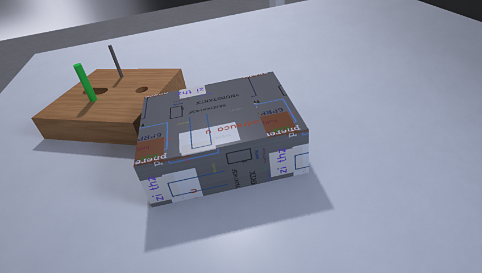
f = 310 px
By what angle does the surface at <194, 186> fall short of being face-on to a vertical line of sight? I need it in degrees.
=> 90
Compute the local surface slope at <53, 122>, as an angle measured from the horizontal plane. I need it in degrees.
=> 90
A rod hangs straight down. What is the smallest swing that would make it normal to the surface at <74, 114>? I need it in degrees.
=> 0
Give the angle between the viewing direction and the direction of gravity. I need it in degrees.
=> 53
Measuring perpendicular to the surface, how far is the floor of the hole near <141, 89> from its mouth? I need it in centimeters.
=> 0.8
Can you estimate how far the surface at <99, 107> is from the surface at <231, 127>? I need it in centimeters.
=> 26.2
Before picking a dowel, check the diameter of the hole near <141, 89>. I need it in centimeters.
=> 2.2
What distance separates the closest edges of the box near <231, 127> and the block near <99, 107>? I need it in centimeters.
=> 1.1
